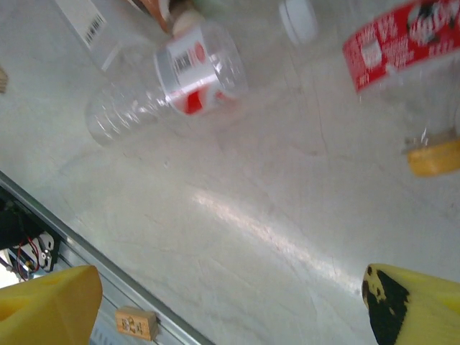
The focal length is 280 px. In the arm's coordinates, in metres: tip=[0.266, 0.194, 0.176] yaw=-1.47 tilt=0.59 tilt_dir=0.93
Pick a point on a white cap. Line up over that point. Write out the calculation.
White cap: pixel (296, 12)
Spot straight below the gripper: (317, 200)
Error right in the image ≈ -0.005 m
Error up in the image ≈ 0.133 m
Image right, in the arm's axes = (cos(yaw), sin(yaw)) = (cos(-1.47), sin(-1.47)) = (0.101, -0.995)
Image up, in the arm's axes = (-sin(yaw), cos(yaw)) = (0.995, 0.101)
Move = error right × image right + error up × image up = -0.005 × (0.101, -0.995) + 0.133 × (0.995, 0.101) = (0.132, 0.018) m
Target = tip + move = (0.266, 0.194) + (0.132, 0.018) = (0.398, 0.212) m
Distance to move = √(0.132² + 0.018²) = 0.133 m
Lined up before moving (within 0.02 m)? 0.133 ≥ 0.02, so no
